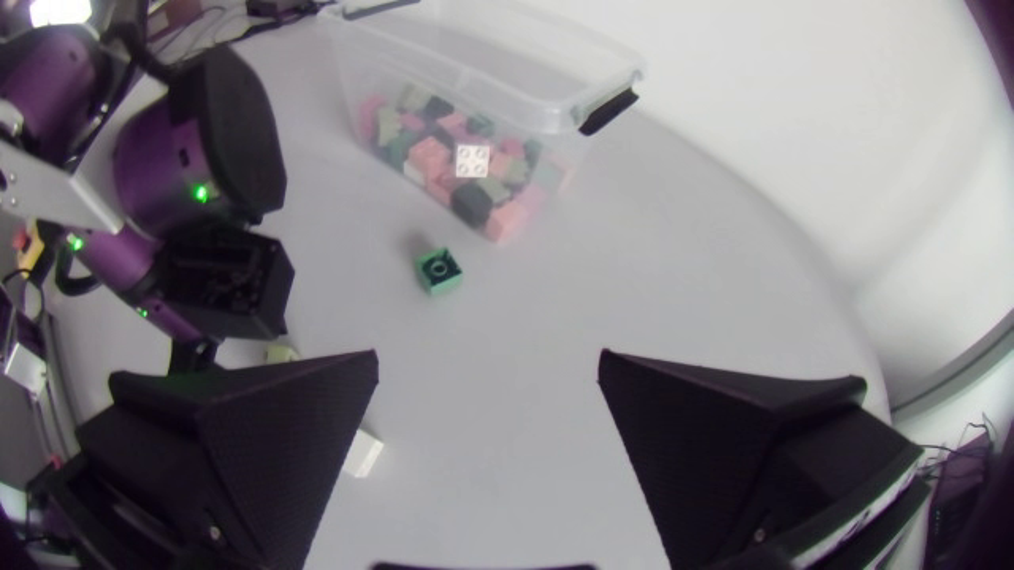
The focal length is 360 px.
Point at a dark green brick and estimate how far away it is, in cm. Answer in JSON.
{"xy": [441, 269], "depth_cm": 31.2}
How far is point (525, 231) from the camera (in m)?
0.367
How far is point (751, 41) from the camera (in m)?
0.354
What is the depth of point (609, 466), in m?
0.251
